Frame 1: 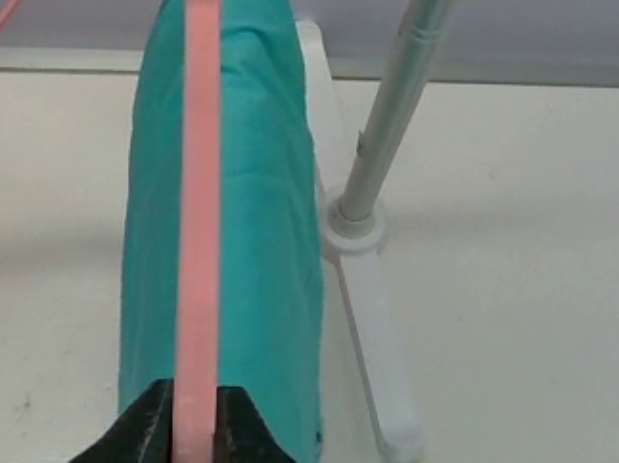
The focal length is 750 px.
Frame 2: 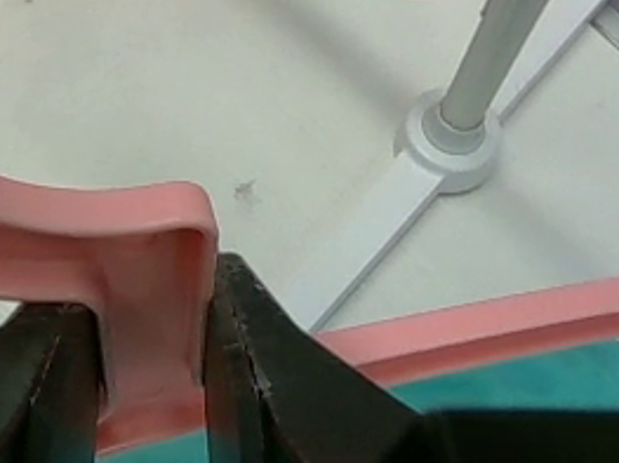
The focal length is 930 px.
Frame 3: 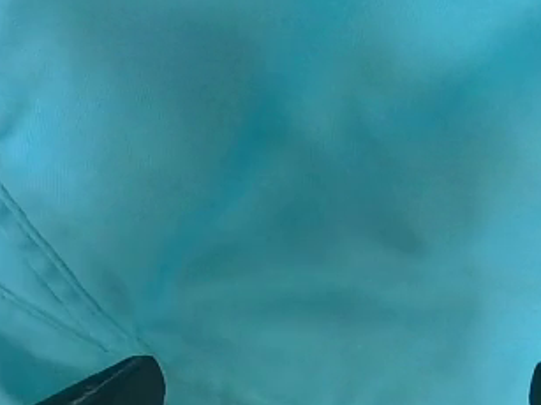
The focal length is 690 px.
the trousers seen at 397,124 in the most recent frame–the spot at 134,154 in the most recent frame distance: 6 cm
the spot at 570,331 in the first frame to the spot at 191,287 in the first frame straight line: 53 cm
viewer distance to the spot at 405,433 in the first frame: 53 cm
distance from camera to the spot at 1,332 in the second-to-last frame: 10 cm
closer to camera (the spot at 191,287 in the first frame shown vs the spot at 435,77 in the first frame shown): the spot at 191,287 in the first frame shown
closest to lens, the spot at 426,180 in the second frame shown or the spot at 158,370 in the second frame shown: the spot at 158,370 in the second frame shown
